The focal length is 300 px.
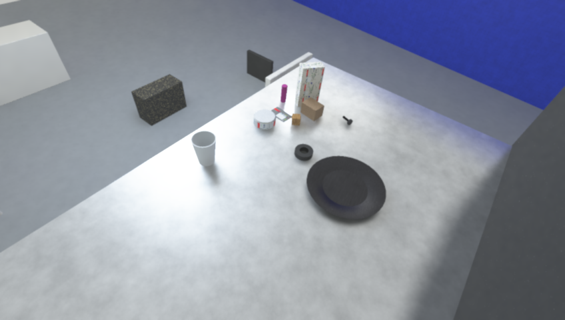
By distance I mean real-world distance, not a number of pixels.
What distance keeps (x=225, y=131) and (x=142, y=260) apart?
1.701ft

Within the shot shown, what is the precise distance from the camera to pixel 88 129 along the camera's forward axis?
2304 mm

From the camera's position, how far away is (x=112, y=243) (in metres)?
0.773

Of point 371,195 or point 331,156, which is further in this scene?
point 331,156

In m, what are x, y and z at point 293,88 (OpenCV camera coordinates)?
(0.048, -0.316, 1.323)

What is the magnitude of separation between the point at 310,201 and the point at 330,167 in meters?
0.157

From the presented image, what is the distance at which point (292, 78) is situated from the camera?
1.378 metres

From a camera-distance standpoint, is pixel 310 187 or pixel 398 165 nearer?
pixel 310 187

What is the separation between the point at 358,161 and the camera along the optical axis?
102.4 cm

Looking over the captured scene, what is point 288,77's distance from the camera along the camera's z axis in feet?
4.524

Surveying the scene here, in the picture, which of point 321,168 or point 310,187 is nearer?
point 310,187

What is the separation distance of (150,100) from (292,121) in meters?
1.537

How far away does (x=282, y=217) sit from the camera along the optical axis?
0.868 meters

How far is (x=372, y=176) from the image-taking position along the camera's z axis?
0.988 metres

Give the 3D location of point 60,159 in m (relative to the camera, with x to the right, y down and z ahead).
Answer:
(-1.533, -0.002, 2.079)

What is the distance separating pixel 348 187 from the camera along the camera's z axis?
96.1cm

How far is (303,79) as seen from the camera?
1.139 metres

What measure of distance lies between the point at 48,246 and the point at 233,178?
0.500 m

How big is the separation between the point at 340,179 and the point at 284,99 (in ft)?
1.441

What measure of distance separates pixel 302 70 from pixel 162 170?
0.603 metres

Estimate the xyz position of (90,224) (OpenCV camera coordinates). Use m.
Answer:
(-0.515, 0.172, 0.805)
